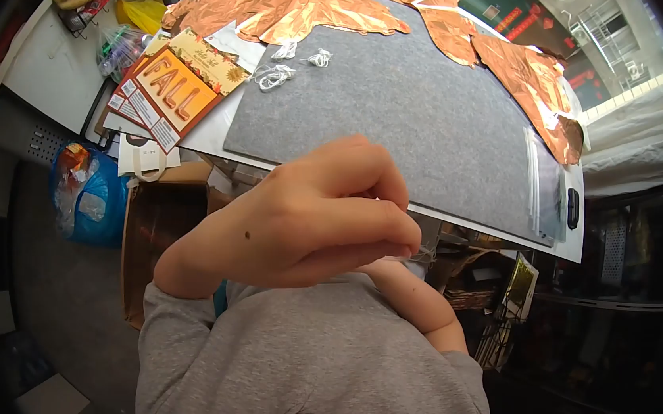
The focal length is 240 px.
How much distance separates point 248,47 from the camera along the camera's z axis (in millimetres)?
316

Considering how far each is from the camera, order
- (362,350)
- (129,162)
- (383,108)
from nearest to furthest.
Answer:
(362,350) → (383,108) → (129,162)

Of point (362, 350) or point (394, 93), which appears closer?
point (362, 350)

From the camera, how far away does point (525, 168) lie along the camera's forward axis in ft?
1.228

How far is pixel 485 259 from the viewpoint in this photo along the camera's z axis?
672 mm

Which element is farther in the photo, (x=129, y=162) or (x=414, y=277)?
(x=129, y=162)

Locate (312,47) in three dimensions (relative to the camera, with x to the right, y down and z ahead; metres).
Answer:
(-0.030, -0.251, 0.323)

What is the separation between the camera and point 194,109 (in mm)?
281

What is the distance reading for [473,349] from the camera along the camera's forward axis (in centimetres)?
62.6

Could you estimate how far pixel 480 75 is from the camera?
0.381m

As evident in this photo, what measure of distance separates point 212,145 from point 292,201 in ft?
0.812

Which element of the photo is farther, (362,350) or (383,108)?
(383,108)

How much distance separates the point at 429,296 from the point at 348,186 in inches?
11.72

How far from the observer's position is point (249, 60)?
315mm

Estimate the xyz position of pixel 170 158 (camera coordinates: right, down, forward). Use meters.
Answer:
(-0.509, -0.151, 0.639)

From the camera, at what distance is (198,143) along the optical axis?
28.9 cm

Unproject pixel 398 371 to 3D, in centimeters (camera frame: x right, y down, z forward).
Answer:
(7.4, 18.2, 21.6)

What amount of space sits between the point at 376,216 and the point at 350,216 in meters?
0.012

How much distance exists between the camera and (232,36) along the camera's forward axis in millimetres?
311

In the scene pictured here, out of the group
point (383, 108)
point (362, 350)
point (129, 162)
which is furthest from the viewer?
point (129, 162)

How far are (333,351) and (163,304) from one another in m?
0.198

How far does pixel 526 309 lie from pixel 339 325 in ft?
2.791

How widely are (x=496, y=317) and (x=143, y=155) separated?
1.304m
